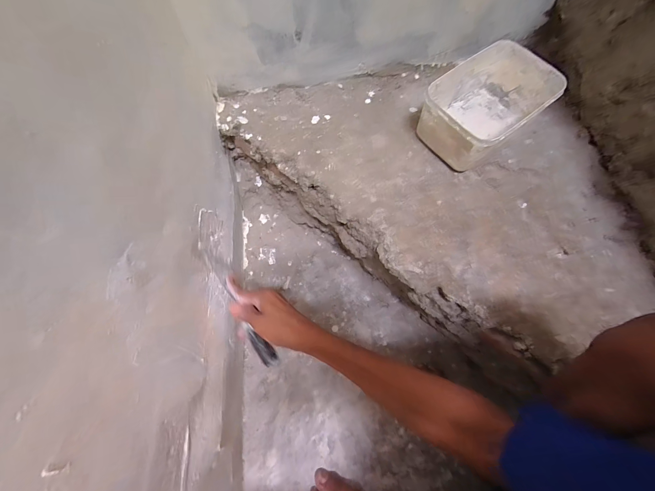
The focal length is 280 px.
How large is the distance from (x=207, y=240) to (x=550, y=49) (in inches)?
28.01

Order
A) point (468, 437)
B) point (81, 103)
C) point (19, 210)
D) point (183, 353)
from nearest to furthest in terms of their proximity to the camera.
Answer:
point (19, 210)
point (81, 103)
point (468, 437)
point (183, 353)

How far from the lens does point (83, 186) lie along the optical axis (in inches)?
8.39

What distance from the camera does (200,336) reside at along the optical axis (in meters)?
0.390

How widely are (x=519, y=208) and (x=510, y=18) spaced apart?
0.361 metres

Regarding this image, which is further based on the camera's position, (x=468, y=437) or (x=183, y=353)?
(x=183, y=353)

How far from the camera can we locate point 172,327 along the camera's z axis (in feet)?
1.058

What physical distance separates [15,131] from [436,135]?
1.582ft

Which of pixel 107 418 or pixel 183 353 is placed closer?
pixel 107 418

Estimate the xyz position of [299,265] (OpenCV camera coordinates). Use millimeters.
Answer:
(-62, 44, 625)

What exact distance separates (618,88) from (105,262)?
68.0 centimetres

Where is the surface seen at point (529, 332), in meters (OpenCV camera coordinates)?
(0.274, 0.118, 0.384)

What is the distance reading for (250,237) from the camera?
25.21 inches

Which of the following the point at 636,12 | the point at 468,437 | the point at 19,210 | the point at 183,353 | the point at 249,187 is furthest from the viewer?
the point at 249,187

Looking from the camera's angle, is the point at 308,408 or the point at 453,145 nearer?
the point at 453,145

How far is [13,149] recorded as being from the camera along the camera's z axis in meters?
0.166

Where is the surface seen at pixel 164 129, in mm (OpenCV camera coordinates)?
(-195, -139, 338)

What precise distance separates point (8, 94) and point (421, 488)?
0.712m

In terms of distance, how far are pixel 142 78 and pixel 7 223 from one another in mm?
214

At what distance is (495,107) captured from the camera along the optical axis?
0.526 meters

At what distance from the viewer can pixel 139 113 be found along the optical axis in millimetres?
288

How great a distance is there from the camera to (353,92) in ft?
1.812

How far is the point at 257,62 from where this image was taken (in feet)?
1.622
